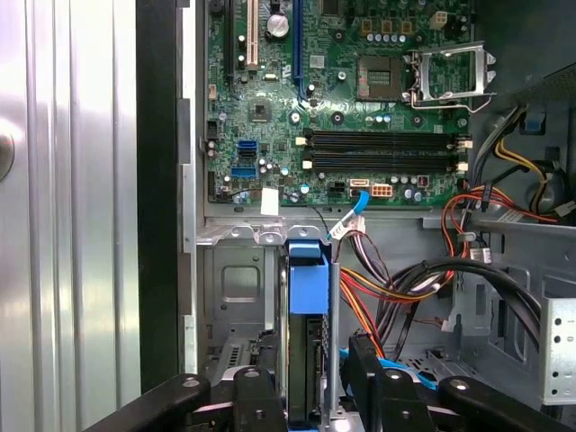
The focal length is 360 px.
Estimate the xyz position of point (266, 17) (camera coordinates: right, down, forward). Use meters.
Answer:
(-0.019, -0.184, 0.321)

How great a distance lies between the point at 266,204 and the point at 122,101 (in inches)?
7.28

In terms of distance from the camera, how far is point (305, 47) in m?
0.33

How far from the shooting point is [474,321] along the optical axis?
30.2 centimetres

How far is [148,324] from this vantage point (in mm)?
174

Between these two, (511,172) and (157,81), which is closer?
(157,81)

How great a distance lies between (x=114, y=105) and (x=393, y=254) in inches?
12.04

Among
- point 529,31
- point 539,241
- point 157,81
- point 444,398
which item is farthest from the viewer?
point 529,31

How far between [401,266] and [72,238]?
32.3cm

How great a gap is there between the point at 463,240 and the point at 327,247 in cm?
17.8

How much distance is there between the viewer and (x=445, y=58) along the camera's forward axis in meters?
0.33

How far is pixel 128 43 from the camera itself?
0.34 metres

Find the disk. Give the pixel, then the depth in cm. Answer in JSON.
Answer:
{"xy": [306, 310], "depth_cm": 19.4}

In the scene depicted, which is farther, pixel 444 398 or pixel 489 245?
pixel 489 245

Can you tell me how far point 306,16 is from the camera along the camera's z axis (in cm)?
32.6

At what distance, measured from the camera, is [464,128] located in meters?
0.34

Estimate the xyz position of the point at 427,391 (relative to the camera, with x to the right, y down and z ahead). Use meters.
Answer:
(0.043, 0.053, 0.108)

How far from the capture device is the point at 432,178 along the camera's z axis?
337 millimetres
